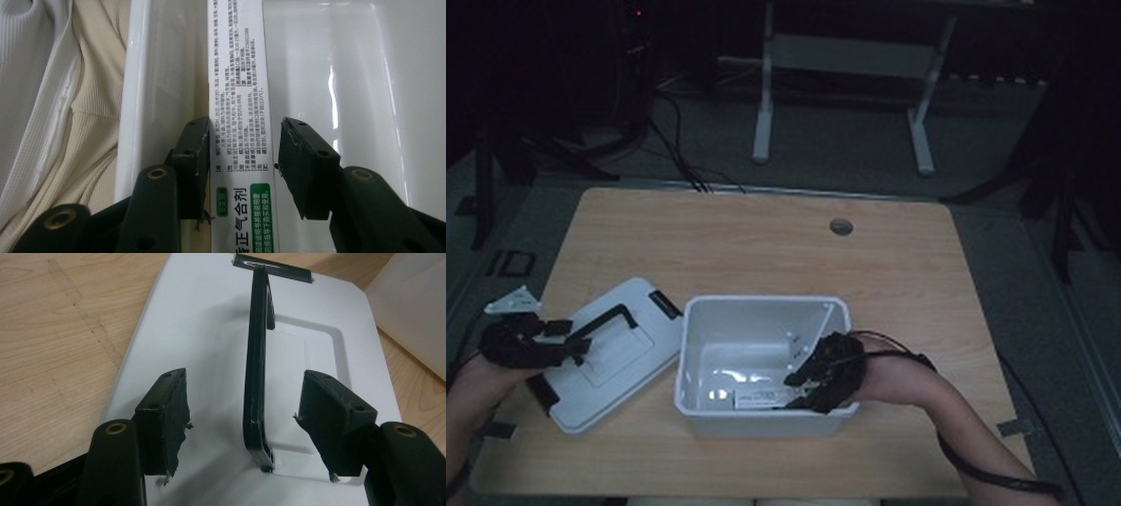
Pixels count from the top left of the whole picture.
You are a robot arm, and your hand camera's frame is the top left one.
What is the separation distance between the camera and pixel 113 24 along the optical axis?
0.255 m

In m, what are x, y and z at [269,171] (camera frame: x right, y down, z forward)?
(0.019, 0.019, 0.094)

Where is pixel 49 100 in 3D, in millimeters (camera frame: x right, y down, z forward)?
(-165, -24, 216)

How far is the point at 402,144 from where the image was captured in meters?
0.185

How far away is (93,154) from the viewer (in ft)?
0.745

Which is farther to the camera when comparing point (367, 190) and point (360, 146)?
point (360, 146)

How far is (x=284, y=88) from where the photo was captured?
201mm

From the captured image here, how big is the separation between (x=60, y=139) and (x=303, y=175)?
23.5cm

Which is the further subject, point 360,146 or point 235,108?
point 360,146

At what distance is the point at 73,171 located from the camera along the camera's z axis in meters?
0.221

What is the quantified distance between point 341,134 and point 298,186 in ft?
0.429

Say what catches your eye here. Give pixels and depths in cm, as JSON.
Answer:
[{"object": "white box", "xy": [239, 79], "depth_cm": 10.2}]

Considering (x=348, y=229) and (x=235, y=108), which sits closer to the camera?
(x=348, y=229)

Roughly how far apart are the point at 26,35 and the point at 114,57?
75 mm

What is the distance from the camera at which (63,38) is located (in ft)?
0.752

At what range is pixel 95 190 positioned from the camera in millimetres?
224

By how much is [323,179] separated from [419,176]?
0.166 meters

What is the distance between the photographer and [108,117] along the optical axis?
23.5 cm
